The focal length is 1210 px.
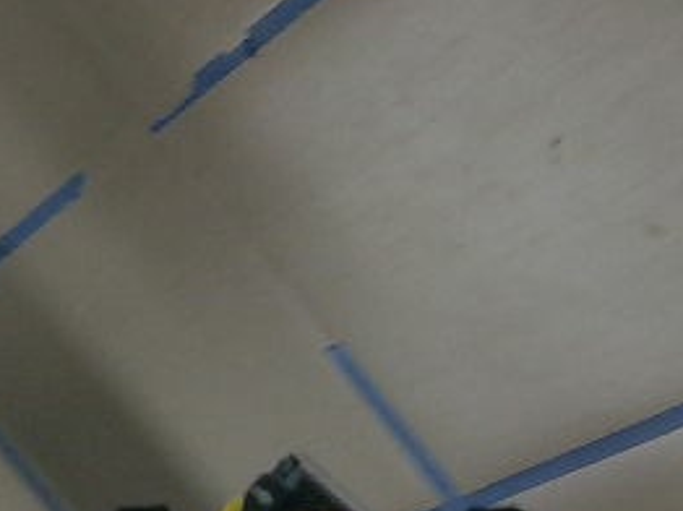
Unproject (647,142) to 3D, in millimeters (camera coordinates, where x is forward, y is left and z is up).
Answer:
(486, -119, 45)

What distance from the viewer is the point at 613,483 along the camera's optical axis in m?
0.574

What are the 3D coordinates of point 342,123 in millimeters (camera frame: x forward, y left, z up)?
(531, -1, 58)

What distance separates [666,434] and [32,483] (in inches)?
14.85

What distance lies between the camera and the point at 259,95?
1.766ft

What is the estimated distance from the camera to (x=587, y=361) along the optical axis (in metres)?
0.546

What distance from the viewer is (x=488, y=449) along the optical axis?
0.590m

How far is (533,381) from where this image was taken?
1.846ft

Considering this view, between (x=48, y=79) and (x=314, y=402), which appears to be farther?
(x=314, y=402)

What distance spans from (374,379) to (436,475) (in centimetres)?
5.9

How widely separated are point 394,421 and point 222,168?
0.149m

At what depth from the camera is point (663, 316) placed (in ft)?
1.713

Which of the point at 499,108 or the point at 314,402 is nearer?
the point at 499,108

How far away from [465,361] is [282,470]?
0.361 meters

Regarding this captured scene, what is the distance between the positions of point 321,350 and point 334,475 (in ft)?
0.247

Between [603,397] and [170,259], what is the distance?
215mm

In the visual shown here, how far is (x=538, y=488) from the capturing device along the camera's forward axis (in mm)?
591

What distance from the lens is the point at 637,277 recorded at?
1.698 feet

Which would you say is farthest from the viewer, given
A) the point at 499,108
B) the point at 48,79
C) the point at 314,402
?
the point at 314,402

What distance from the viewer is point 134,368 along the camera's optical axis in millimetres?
652

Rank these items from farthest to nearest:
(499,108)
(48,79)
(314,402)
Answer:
(314,402) > (48,79) > (499,108)

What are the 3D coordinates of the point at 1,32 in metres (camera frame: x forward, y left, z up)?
(0.574, 0.166, 0.108)
